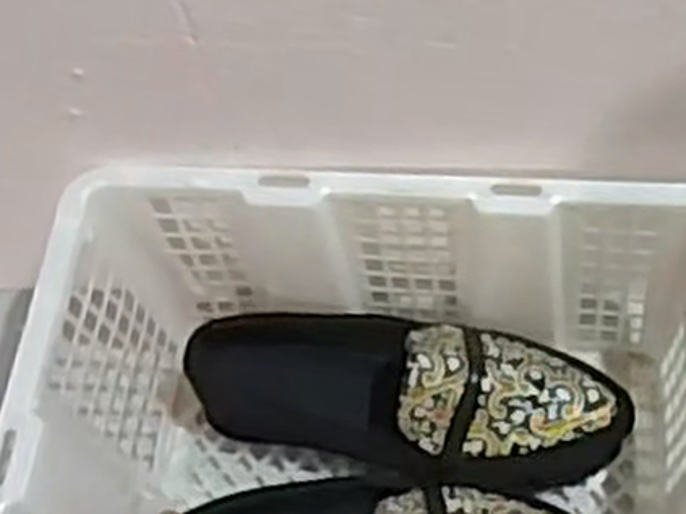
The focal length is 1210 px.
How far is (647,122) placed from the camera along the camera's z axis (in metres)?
0.567

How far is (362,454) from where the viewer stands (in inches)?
28.16

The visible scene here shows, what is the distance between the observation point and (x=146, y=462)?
2.404 feet

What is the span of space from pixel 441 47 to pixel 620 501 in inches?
11.90

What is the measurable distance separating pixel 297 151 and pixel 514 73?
0.428 feet

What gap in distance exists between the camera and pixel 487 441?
26.07 inches

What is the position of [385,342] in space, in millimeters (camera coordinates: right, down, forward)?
(26, 49, 714)

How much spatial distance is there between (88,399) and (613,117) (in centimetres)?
30.5

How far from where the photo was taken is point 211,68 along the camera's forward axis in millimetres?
561

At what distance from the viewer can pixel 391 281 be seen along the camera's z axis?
69.4cm

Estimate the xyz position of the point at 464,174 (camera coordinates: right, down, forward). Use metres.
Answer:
(0.062, -0.042, 0.608)

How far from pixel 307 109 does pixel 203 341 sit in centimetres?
17.7

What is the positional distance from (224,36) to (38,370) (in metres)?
0.191

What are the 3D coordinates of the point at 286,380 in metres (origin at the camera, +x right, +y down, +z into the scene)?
(-0.031, 0.070, 0.714)

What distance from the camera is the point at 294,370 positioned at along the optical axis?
0.715 meters

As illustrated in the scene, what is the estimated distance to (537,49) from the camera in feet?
1.720

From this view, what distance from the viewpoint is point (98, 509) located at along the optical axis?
657mm

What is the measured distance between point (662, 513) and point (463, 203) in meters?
0.216
